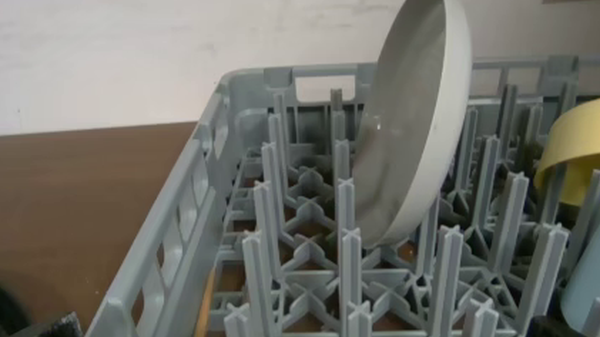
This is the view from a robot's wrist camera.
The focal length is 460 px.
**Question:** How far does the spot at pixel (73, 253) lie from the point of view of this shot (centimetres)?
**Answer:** 39.7 centimetres

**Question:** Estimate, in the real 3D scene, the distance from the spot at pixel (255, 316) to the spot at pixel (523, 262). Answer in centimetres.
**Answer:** 19.9 centimetres

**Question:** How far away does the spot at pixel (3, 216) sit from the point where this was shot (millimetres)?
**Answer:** 454 millimetres

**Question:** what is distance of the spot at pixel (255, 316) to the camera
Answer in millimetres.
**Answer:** 270 millimetres

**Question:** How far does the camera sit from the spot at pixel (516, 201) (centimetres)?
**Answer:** 29.6 centimetres

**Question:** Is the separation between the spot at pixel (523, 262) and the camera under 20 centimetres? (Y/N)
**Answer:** N

